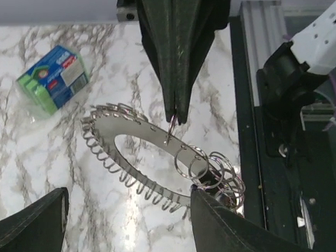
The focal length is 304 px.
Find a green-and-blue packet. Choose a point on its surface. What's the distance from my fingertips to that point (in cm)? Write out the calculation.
Where the fingertips would meet: pixel (127, 195), depth ≈ 14.9 cm
Green-and-blue packet: pixel (52, 79), depth ≈ 57.3 cm
Ahead = object depth − fingertip depth = 57.3 − 14.9 = 42.4 cm
Right of the fingertips ≈ -16.3 cm
Down from the fingertips ≈ -16.7 cm
Total distance = √(ahead² + right² + down²) = √(42.4² + (-16.3)² + (-16.7)²) = 48.4 cm
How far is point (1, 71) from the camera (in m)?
0.69
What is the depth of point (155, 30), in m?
0.16
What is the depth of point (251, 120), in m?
0.60
